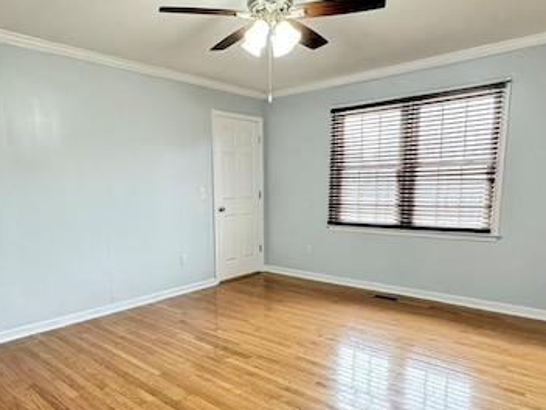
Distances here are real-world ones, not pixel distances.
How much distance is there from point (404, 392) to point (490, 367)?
0.75 meters

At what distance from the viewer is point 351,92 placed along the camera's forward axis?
475 cm

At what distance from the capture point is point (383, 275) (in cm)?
455

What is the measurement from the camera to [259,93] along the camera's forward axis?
5.38 m

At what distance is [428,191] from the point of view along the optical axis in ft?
13.9

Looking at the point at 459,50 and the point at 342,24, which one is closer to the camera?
the point at 342,24

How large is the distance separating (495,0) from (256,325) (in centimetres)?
292

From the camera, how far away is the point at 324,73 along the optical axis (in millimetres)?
4605

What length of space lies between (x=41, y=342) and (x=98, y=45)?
2.51 metres

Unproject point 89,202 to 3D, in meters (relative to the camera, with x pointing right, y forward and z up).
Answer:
(-1.73, 3.63, 0.01)

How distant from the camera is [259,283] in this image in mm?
4971

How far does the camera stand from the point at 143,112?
161 inches

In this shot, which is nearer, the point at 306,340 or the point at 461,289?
the point at 306,340

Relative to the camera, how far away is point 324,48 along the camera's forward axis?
374 centimetres

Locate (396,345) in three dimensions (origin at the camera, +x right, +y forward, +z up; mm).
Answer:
(918, 3048, -1082)

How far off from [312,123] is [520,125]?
84.0 inches

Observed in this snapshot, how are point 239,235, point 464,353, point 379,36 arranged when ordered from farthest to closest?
point 239,235 > point 379,36 > point 464,353

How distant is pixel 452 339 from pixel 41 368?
3069 mm

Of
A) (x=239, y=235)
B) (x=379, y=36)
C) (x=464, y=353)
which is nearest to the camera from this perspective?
(x=464, y=353)

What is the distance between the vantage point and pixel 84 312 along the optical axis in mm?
3561

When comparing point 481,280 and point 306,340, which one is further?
point 481,280

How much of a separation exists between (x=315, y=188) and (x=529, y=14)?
8.42 feet

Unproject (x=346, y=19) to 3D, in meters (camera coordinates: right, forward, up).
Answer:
(0.50, 3.08, 1.29)
